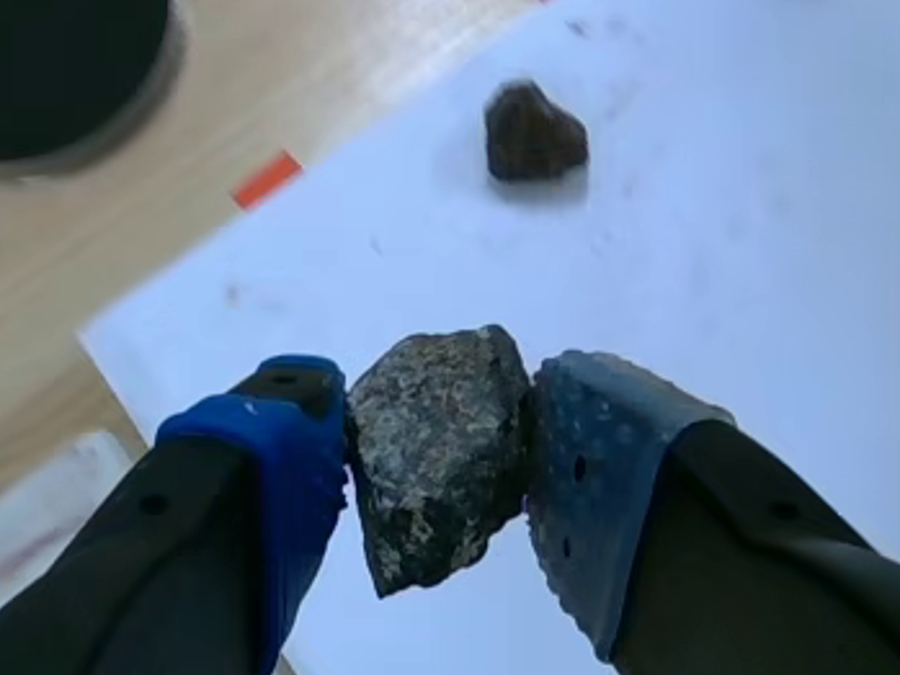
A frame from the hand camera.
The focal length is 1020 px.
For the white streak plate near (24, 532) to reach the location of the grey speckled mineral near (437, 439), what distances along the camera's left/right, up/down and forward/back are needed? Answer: 9.5 centimetres right, 2.7 centimetres up, 12.1 centimetres back.
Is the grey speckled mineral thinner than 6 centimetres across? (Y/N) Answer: Y.
